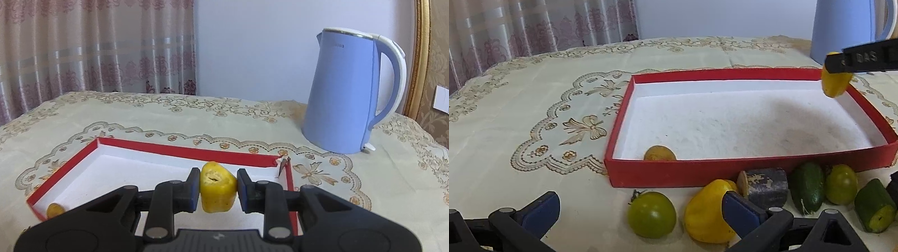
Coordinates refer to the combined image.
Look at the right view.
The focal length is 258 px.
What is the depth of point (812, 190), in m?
0.166
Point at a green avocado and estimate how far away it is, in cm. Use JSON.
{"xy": [808, 190], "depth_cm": 16.7}
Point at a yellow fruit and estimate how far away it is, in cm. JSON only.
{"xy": [707, 213], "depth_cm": 16.1}
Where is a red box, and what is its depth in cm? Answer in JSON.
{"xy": [724, 170], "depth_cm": 19.9}
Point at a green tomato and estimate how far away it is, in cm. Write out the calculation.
Location: (651, 214)
Endpoints: (626, 214), (676, 214)
Apparent size = 676 - 626 = 50 px
Actual size ≈ 3.6 cm
Distance from the camera = focal length × actual size / apparent size = 258 × 3.6 / 50 = 18.6 cm
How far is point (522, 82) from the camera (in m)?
0.518
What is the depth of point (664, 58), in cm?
51.9
